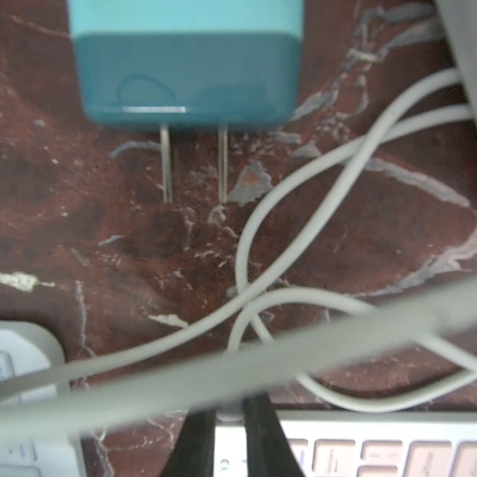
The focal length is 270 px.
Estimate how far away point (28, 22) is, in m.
0.068
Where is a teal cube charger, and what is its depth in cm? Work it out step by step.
Position in the image: (181, 63)
Opposite edges: (76, 64), (299, 64)
Apparent size = 299 - 76 = 223 px
Physical size ≈ 3.9 cm
Depth = focal length · physical size / apparent size = 270 · 3.9 / 223 = 4.7 cm
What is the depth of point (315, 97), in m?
0.072
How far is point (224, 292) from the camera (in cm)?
8.7
